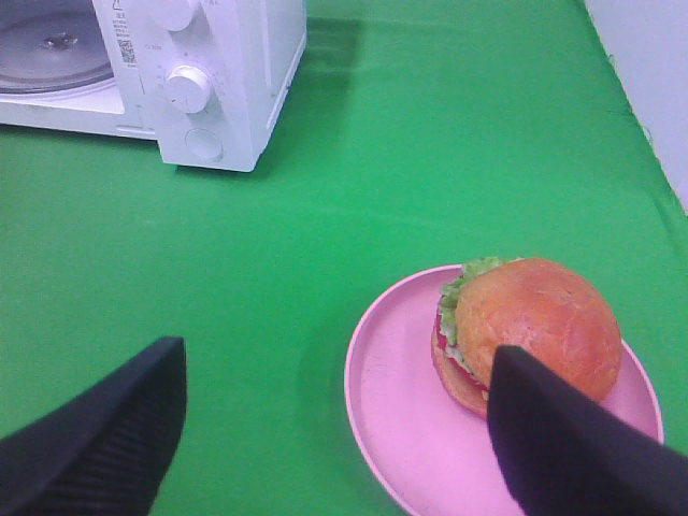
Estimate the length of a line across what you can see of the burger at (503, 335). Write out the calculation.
True span: about 11.2 cm
Edge pixels: (433, 344), (617, 322)
Span in pixels = sqrt((617 - 433)^2 + (344 - 322)^2) = 185 px
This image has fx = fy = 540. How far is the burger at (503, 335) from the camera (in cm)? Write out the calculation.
Depth = focal length * true span / span in pixels = 540 * 11.2 / 185 = 32.7 cm
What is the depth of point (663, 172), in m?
0.57
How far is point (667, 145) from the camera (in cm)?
57.5
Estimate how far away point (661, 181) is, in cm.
56.2
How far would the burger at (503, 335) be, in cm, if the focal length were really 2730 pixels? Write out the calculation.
Depth = focal length * true span / span in pixels = 2730 * 11.2 / 185 = 165.3 cm
